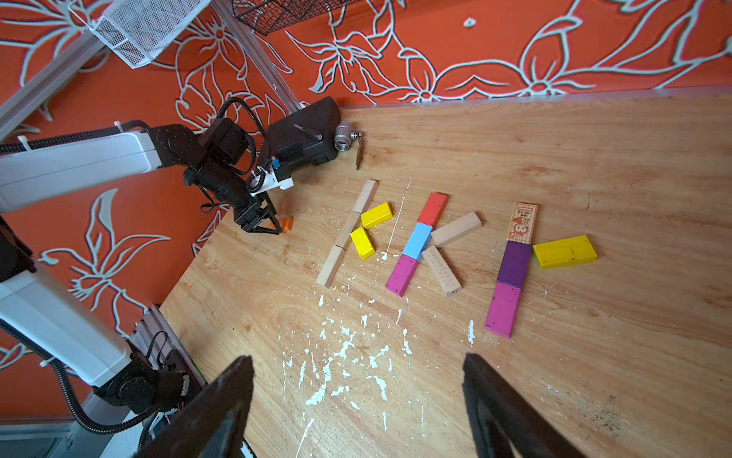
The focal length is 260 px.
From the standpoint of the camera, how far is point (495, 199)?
424 mm

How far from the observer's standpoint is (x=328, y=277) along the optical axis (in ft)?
1.579

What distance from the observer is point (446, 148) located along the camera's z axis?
20.56 inches

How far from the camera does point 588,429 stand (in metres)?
0.259

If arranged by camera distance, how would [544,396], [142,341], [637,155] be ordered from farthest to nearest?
[142,341] → [637,155] → [544,396]

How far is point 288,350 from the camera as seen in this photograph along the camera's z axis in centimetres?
45.7

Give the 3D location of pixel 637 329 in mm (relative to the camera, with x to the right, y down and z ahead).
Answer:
(303, 108, 277)

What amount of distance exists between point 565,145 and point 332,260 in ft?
1.432

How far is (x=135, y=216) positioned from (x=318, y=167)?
1.570 ft

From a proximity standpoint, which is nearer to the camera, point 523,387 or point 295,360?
point 523,387

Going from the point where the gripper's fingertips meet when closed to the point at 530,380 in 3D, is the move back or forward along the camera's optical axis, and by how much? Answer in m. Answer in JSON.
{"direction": "forward", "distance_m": 0.201}

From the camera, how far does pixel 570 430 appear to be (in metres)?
0.263

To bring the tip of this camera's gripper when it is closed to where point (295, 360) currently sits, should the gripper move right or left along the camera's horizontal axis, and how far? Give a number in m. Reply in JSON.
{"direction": "left", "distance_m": 0.108}

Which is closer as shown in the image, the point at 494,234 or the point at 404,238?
the point at 494,234

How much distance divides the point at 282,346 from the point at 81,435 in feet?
1.679

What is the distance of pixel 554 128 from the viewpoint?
1.438ft

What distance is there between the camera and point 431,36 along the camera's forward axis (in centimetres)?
52.1

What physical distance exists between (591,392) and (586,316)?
75mm

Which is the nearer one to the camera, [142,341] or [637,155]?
[637,155]

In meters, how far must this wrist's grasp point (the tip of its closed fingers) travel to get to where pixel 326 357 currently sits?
0.362

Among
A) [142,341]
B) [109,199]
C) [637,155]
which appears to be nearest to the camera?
[637,155]

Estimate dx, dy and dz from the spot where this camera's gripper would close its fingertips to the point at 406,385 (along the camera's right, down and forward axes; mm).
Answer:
(65, 155, 254)

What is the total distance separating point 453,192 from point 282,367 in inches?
16.51

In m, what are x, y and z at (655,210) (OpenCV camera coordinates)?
(0.374, -0.015, 0.321)

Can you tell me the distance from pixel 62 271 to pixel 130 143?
413 mm

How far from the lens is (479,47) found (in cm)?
49.4

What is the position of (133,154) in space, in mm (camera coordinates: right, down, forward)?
(-353, -100, 402)
